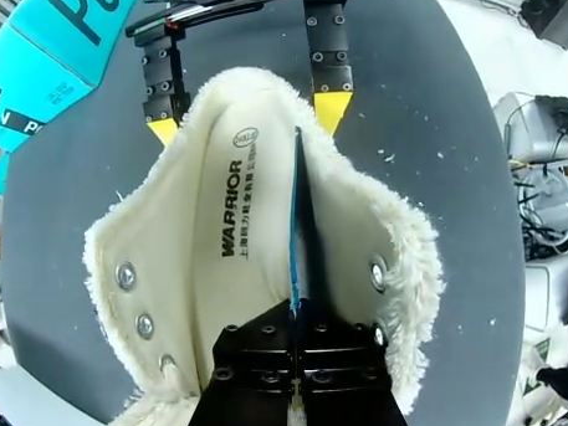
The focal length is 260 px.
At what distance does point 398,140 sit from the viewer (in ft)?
0.522

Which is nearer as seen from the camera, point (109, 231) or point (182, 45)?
point (109, 231)

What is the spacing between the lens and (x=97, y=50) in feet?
0.654

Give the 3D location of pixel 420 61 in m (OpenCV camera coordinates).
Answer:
(0.110, -0.123, 0.166)

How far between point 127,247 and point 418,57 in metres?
0.231

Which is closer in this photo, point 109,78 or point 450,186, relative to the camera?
point 450,186

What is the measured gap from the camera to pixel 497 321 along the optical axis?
132 millimetres

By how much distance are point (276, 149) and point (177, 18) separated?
0.320 ft

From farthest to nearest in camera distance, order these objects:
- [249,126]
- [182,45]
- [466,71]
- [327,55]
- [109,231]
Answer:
1. [182,45]
2. [466,71]
3. [249,126]
4. [327,55]
5. [109,231]

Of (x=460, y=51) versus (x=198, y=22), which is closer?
(x=198, y=22)

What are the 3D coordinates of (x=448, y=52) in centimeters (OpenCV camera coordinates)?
(14.2, -14.1, 16.5)

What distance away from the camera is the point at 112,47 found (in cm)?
21.5

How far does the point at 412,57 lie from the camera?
0.547 ft

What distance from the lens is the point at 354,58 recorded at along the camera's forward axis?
17.1 cm

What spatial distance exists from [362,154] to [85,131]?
0.840ft

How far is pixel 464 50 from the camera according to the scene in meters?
0.163

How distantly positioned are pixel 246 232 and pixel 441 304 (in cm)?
13.1

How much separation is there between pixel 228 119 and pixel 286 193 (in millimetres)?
57

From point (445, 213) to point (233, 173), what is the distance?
5.30 inches

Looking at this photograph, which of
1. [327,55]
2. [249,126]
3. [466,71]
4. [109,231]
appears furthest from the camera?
[466,71]

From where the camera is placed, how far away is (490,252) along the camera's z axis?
0.462 ft

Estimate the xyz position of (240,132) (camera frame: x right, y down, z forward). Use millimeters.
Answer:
(-24, -44, 137)

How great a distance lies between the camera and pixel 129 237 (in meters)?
0.082
